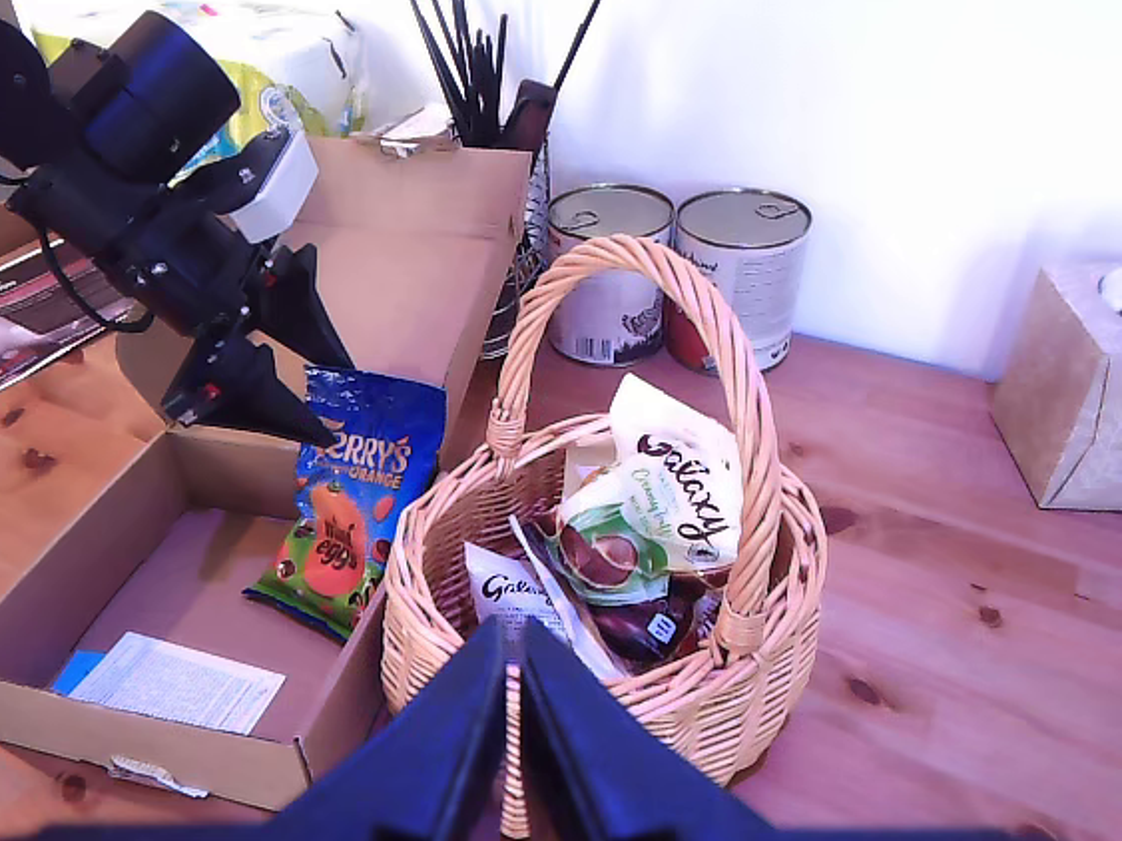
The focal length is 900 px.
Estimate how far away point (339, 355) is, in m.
0.550
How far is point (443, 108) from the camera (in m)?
0.813
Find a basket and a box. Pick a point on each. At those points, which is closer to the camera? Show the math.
Basket: at (716, 704), depth ≈ 37.4 cm
Box: at (1057, 399), depth ≈ 56.9 cm
Compare the depths: 37.4 < 56.9
Closer: basket
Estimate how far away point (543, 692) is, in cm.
10.5
